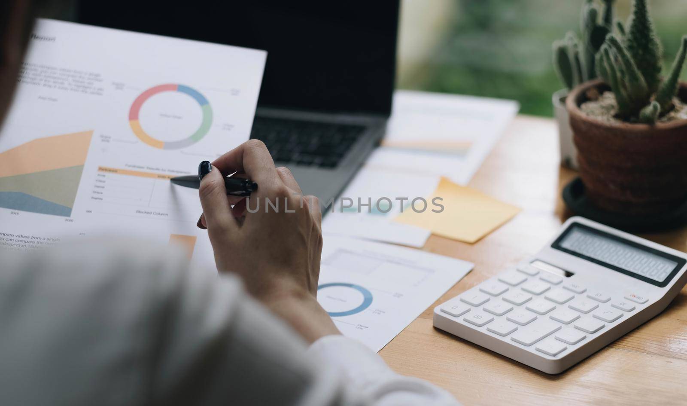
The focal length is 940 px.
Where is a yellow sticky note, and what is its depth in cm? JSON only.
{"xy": [460, 213], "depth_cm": 80.6}
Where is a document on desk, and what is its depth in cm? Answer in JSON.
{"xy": [381, 285], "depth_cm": 69.7}
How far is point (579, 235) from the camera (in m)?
0.718
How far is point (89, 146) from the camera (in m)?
0.709
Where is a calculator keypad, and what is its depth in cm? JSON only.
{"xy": [539, 309], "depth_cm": 63.6}
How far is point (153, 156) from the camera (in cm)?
70.4
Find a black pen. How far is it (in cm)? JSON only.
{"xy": [228, 183], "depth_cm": 62.5}
